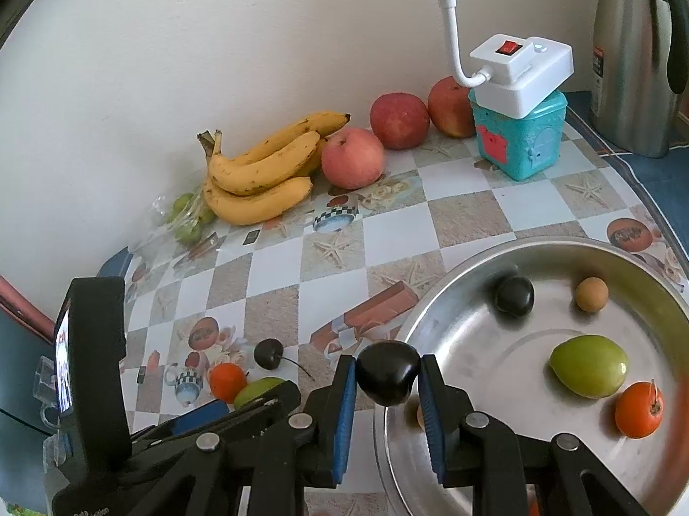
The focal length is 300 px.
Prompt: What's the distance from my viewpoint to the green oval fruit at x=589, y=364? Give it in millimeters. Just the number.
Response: 145

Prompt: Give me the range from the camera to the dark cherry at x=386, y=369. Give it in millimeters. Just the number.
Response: 109

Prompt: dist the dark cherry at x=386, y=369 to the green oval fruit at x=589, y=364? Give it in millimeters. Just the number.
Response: 127

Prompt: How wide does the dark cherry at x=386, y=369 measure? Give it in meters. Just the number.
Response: 0.023

